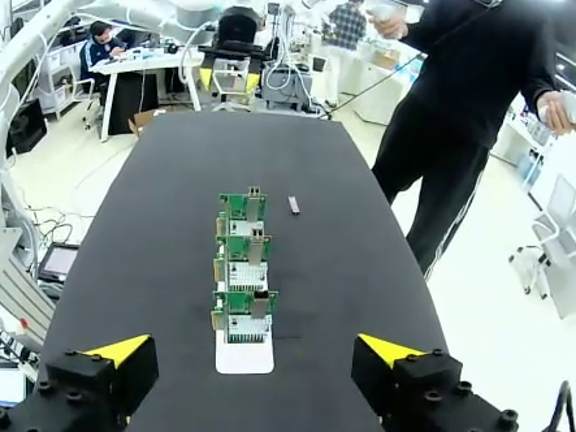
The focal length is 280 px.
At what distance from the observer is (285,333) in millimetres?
378

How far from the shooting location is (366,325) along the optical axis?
40.4cm

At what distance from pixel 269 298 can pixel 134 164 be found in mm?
576

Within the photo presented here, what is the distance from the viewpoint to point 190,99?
2.841 m

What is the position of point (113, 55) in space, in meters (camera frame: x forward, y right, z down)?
(1.949, -1.631, -1.644)

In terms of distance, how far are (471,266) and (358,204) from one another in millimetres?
1622

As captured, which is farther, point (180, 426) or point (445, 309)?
point (445, 309)

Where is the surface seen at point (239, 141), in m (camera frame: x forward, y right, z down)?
(0.768, -0.135, -0.218)

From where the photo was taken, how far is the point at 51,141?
2090 millimetres

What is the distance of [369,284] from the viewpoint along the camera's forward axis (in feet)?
1.533

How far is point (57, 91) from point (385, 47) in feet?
13.758

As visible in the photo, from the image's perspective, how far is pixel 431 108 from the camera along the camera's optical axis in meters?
0.810

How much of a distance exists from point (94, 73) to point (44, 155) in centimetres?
96.9

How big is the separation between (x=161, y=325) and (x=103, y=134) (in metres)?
2.494

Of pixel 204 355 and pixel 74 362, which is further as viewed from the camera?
pixel 204 355

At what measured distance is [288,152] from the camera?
0.751m

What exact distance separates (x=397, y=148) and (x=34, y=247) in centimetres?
140.4

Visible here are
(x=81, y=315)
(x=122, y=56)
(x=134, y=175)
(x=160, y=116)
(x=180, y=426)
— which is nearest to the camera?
(x=180, y=426)

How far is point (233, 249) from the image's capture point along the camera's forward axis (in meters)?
0.318

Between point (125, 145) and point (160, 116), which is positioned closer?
point (160, 116)

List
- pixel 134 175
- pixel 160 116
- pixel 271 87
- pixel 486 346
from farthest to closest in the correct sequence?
1. pixel 271 87
2. pixel 486 346
3. pixel 160 116
4. pixel 134 175

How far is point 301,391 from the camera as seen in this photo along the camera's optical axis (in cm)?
31.7

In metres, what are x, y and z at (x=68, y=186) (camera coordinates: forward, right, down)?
(1.619, -1.677, -0.279)
